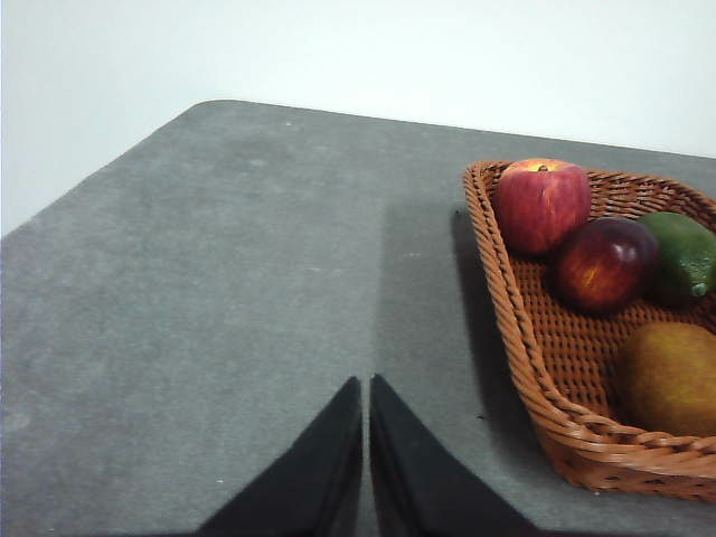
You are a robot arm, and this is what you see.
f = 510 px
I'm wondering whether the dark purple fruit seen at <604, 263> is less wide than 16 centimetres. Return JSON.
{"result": true}

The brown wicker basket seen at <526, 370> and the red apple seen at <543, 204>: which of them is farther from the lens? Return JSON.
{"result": "red apple"}

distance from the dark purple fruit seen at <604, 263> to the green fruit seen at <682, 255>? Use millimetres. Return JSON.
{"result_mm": 63}

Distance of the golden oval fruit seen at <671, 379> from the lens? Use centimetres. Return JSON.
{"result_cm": 24.1}

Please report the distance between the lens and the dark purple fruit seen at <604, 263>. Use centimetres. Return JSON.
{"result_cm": 31.2}

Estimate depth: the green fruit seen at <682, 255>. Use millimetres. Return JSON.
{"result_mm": 331}

